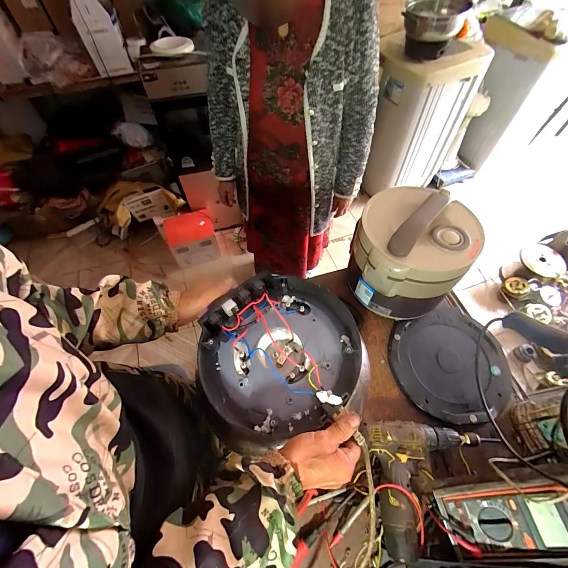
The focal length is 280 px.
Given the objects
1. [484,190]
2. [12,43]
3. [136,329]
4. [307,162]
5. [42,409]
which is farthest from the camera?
[484,190]

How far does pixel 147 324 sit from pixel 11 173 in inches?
73.59

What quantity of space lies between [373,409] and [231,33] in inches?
33.25

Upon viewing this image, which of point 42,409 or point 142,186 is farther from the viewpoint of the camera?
point 142,186

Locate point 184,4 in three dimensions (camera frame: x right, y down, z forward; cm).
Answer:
(-35.5, -100.2, 100.5)

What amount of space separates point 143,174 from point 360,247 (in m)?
1.503

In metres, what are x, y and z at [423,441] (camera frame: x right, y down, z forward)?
(0.252, 0.283, 0.505)

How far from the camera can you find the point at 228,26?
593mm

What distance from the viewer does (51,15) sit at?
1.454 meters

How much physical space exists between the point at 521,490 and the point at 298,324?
1.390 ft

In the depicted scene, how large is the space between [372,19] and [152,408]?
33.03 inches

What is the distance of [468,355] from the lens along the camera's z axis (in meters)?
0.609

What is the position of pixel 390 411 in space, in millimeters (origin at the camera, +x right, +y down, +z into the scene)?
(217, 260, 574)

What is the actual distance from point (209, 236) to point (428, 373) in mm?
1273

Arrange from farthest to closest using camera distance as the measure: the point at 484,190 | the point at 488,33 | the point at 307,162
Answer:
1. the point at 484,190
2. the point at 488,33
3. the point at 307,162

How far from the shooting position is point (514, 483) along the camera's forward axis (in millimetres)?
424

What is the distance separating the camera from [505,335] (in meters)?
1.480

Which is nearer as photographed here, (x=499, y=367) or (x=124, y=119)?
(x=499, y=367)

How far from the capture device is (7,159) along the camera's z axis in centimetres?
155.2

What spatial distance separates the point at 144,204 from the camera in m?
1.489

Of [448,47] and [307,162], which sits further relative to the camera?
[448,47]

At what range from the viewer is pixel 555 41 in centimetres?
137.1

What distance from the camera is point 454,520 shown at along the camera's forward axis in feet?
1.478
